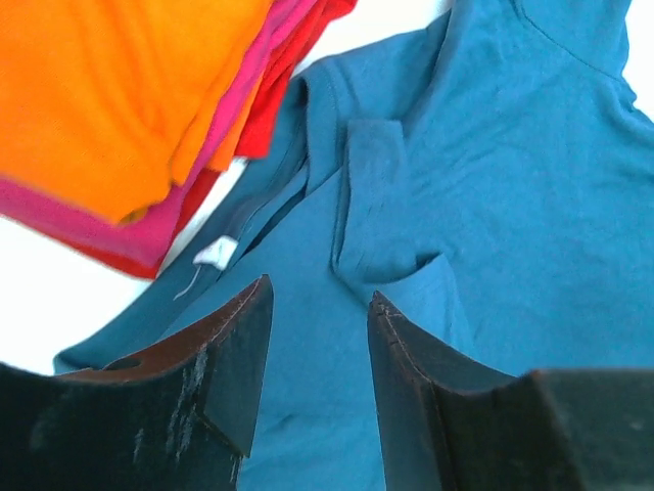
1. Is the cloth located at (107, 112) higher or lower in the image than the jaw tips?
higher
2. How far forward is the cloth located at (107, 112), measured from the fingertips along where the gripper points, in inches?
1.5
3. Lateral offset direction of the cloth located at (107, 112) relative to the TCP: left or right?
left
